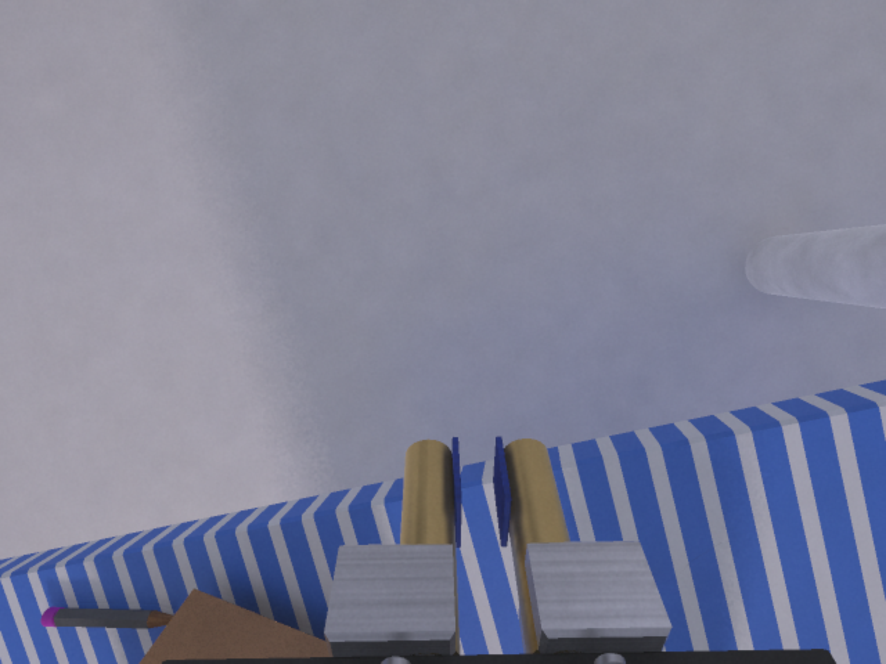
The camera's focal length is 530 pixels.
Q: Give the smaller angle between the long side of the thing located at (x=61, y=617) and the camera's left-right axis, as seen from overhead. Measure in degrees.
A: 5 deg
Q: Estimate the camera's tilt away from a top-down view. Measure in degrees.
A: 11 deg
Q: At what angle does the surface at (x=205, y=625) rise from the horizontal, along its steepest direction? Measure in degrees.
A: 67 deg
